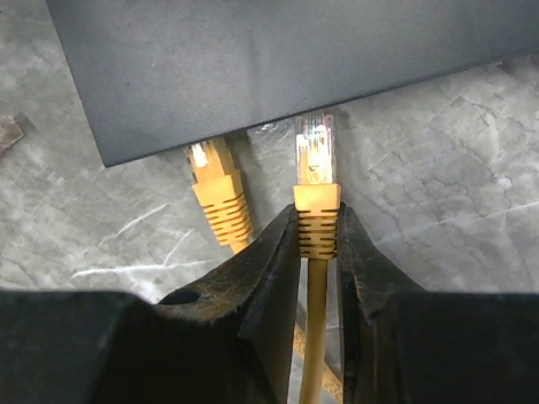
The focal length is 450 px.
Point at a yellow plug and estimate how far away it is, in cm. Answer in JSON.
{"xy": [218, 187], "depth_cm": 13.9}
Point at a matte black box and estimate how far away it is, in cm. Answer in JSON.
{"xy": [215, 12], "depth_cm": 12.1}
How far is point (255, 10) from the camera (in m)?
0.120
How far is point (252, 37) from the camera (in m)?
0.122
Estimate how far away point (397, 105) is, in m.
0.146
